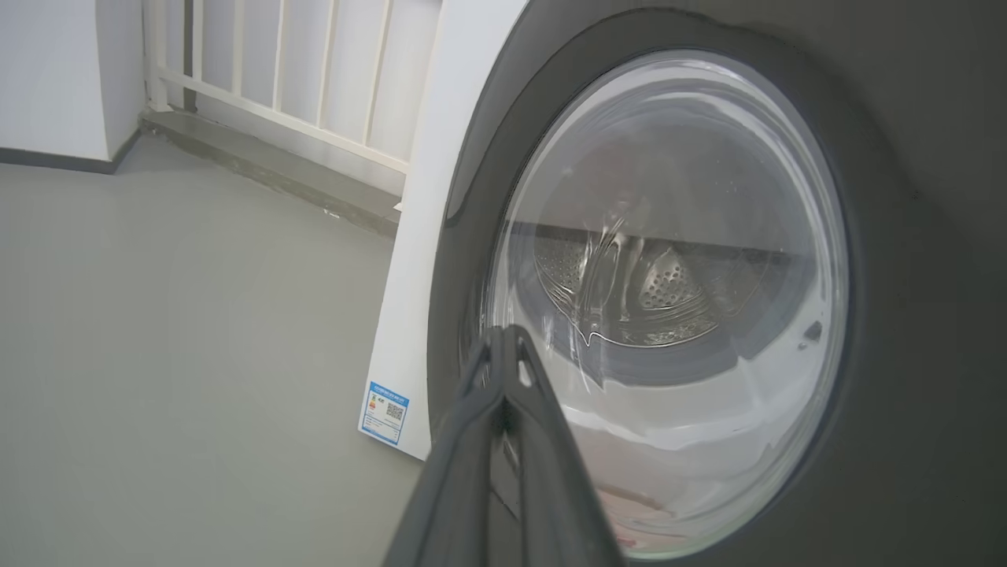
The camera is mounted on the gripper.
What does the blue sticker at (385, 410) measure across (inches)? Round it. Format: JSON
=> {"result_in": 3}
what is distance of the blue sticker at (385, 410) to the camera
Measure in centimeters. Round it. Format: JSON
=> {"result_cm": 60}
